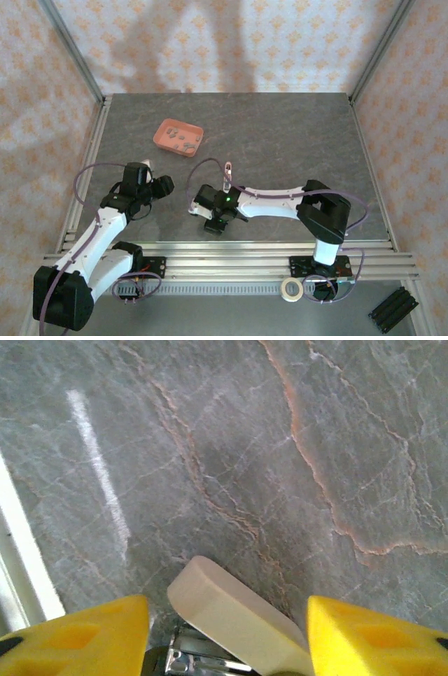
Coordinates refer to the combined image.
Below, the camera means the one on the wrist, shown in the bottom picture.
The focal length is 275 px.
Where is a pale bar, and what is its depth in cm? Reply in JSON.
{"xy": [238, 620], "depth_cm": 9.5}
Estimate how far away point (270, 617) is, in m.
0.100
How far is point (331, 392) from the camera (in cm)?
10.3
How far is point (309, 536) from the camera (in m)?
0.110
